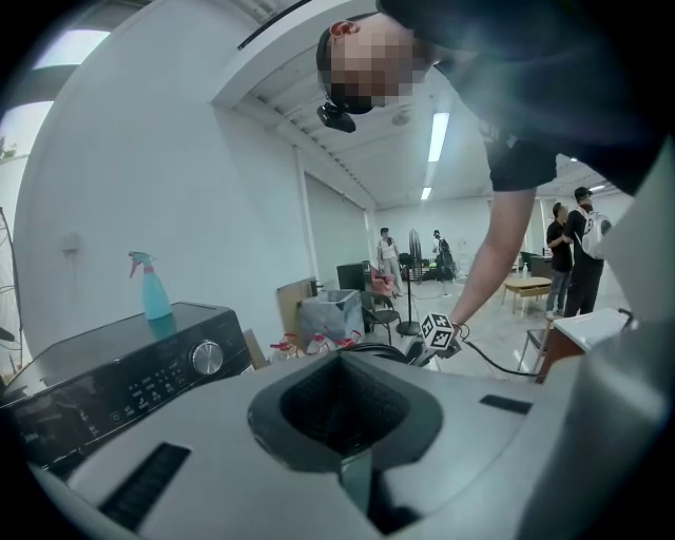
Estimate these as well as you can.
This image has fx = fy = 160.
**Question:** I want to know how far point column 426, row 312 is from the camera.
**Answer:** 2554 mm

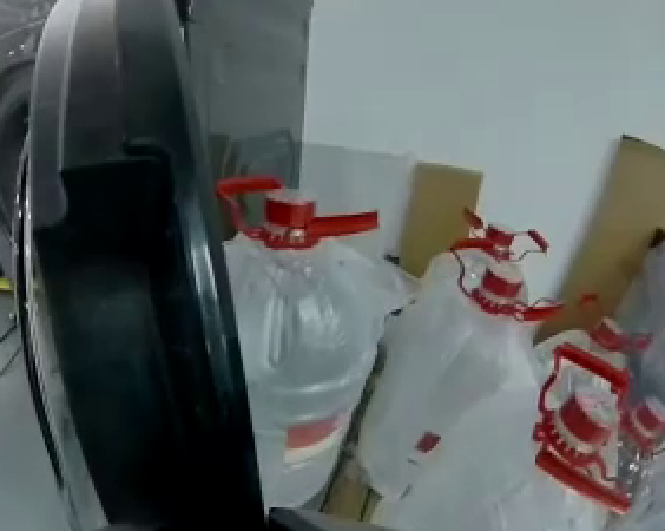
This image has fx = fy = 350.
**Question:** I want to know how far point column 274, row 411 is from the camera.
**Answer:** 443 mm

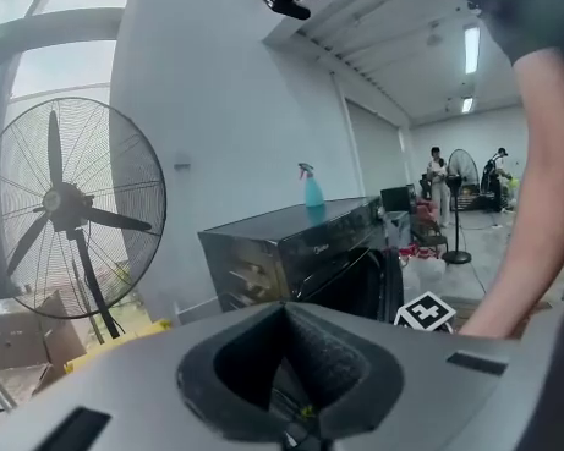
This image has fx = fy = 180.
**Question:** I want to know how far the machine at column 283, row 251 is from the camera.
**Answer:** 351 mm

